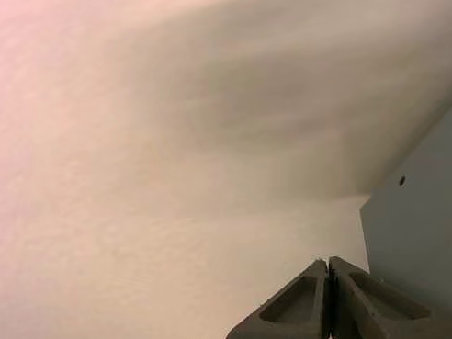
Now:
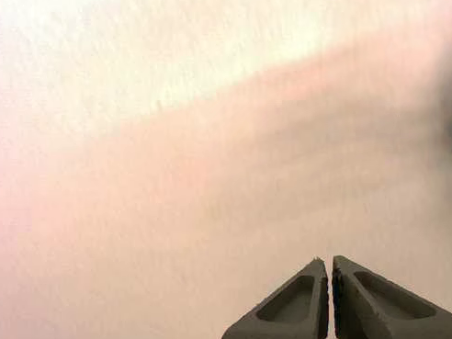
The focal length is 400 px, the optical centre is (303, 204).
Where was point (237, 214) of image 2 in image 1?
[167, 177]
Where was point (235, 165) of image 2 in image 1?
[150, 98]
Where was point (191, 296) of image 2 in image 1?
[118, 280]
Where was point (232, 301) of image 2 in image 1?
[180, 285]
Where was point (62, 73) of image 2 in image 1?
out of view
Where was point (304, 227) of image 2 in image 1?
[281, 195]
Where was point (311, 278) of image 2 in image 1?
on the gripper
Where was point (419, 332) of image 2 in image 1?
on the gripper
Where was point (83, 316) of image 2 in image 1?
out of view
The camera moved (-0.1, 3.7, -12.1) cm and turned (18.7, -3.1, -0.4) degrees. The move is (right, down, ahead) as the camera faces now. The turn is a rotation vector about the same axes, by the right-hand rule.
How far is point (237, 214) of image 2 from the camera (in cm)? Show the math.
Match in image 1: (167, 177)
Lens distortion: small
Without the rotation = (167, 177) rotated by (-18.7, 3.1, 0.4) degrees = (187, 308)
Parallax in y = 308 − 214 = 94 px
Pixels from centre = 308 − 204 = 104 px
Depth = (focal length × move down − pixels from centre × move ahead) / parallax = (400 × 3.7 − 104 × (-12.1)) / 94 = (1480 − (-1258.4)) / 94 = 2738.4 / 94 = 29.1 cm
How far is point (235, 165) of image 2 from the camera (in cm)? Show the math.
Match in image 1: (150, 98)
Lens distortion: small
Without the rotation = (150, 98) rotated by (-18.7, 3.1, 0.4) degrees = (179, 231)
Parallax in y = 231 − 165 = 66 px
Pixels from centre = 231 − 204 = 27 px
Depth = (focal length × move down − pixels from centre × move ahead) / parallax = (400 × 3.7 − 27 × (-12.1)) / 66 = (1480 − (-326.7)) / 66 = 1806.7 / 66 = 27.4 cm
